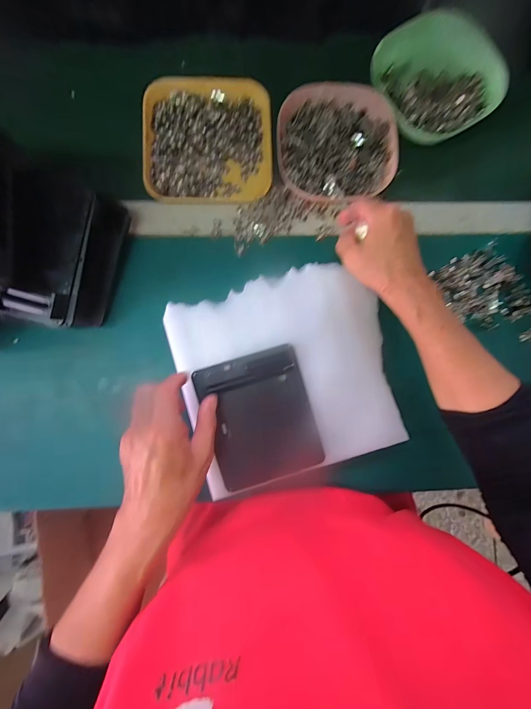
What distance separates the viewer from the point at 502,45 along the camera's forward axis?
1.212 feet

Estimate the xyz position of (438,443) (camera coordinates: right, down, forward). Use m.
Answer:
(0.196, 0.101, 0.344)

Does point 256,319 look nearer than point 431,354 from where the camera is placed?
No

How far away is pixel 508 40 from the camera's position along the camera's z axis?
369mm

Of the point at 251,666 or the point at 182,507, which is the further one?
the point at 182,507

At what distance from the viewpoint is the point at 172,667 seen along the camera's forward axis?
0.192m

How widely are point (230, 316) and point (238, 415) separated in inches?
5.34

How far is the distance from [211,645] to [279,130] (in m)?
0.474

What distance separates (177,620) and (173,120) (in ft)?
1.605

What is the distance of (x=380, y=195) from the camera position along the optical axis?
37.0cm

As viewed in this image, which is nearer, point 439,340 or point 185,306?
point 439,340

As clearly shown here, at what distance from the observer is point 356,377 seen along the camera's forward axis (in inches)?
13.70

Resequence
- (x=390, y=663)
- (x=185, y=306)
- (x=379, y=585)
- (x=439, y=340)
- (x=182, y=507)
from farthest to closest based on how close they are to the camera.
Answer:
(x=185, y=306) > (x=439, y=340) > (x=182, y=507) > (x=379, y=585) > (x=390, y=663)

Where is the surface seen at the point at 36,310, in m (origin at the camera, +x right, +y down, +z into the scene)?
(-0.214, -0.041, 0.283)

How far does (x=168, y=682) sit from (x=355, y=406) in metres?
0.266

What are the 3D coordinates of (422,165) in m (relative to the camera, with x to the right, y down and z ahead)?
(0.202, -0.242, 0.391)

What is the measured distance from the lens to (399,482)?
35.3 centimetres

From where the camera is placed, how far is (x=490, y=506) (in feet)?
0.879

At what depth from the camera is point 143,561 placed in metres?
0.239

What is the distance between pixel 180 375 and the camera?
0.298 metres

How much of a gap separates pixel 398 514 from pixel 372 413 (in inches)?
4.15

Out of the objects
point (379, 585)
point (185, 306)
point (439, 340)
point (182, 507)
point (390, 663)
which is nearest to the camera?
point (390, 663)

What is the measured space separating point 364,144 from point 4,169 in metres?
0.361
